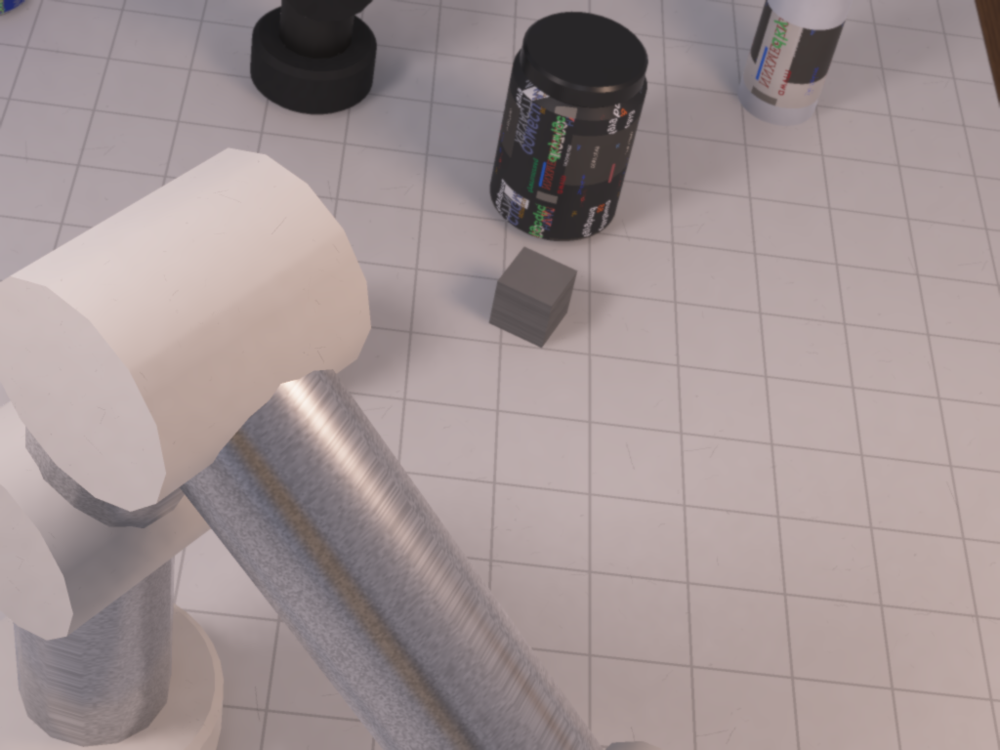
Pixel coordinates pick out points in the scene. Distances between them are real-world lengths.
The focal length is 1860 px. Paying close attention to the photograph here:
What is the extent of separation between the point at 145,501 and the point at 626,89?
532 mm

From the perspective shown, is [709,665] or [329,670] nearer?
[329,670]

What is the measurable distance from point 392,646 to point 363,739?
0.251 m

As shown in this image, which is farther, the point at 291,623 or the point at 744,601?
the point at 744,601

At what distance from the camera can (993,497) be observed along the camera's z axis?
105.0 cm

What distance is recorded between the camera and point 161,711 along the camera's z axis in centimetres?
84.0

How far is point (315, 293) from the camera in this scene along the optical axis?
0.616 metres

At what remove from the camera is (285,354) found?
0.611 meters

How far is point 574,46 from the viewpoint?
1.075m

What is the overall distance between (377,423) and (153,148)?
0.828ft

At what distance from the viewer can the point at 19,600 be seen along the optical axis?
724 mm

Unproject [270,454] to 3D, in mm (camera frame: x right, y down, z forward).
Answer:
(-76, 26, 617)

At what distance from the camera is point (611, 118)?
1.067 m

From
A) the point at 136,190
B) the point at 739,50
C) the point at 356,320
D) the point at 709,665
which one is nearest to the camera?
the point at 356,320

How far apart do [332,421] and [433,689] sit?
105 mm

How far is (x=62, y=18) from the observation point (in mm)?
1216

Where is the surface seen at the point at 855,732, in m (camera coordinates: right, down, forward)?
(0.177, 0.178, 0.929)

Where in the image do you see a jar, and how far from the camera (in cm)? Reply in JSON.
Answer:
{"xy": [568, 126], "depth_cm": 106.7}
